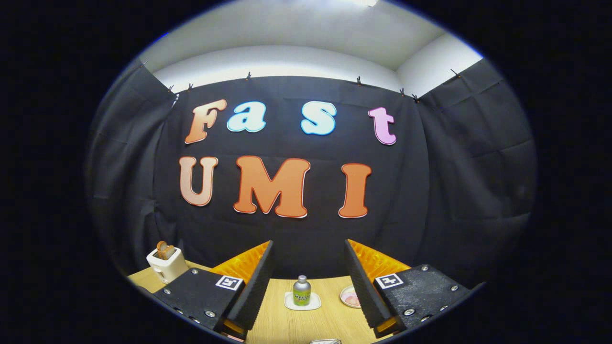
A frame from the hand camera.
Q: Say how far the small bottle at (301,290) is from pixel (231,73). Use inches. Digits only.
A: 59.4
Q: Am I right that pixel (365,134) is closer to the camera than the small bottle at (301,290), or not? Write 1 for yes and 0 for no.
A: 0
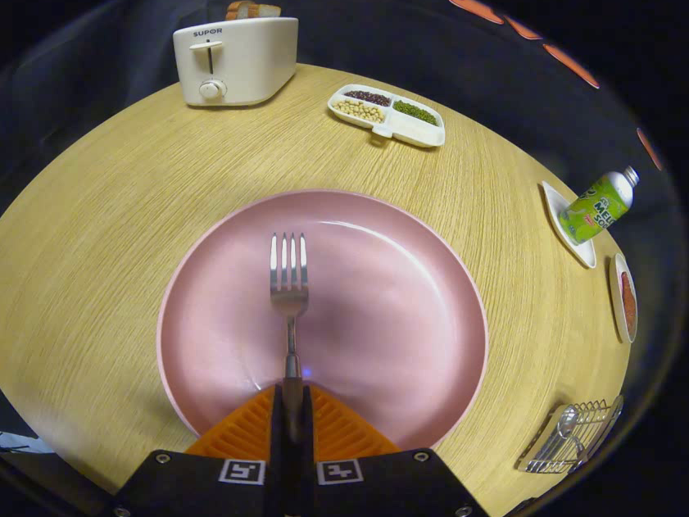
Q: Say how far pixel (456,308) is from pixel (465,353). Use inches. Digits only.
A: 1.5
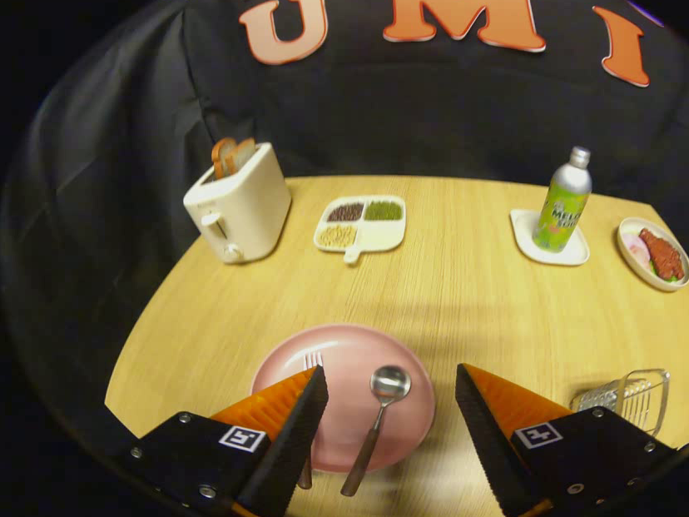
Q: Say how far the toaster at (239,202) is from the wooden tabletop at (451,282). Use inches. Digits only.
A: 13.8
